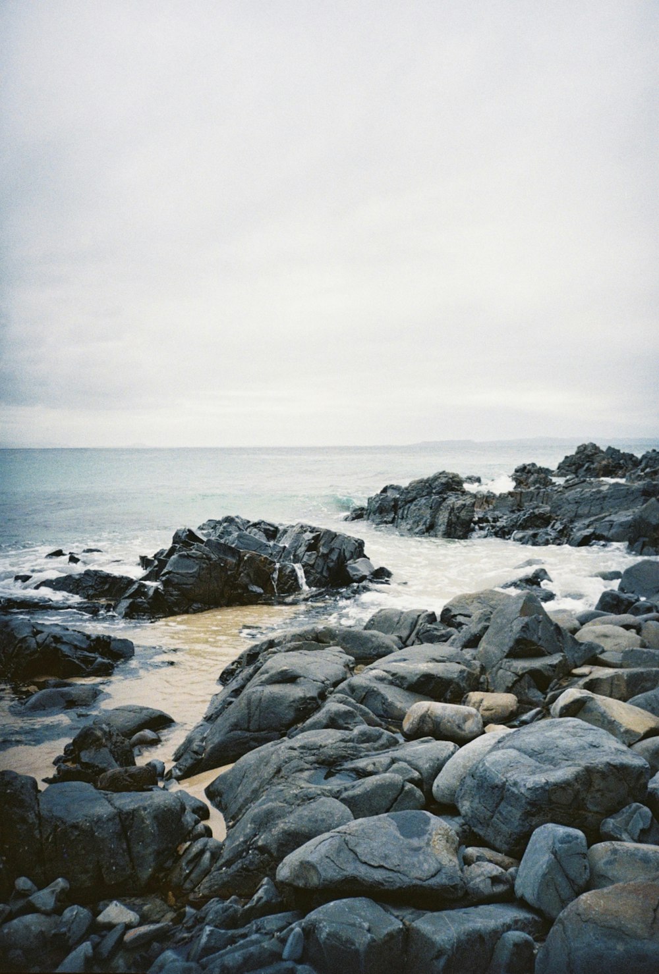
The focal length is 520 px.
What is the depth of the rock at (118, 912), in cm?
351.2
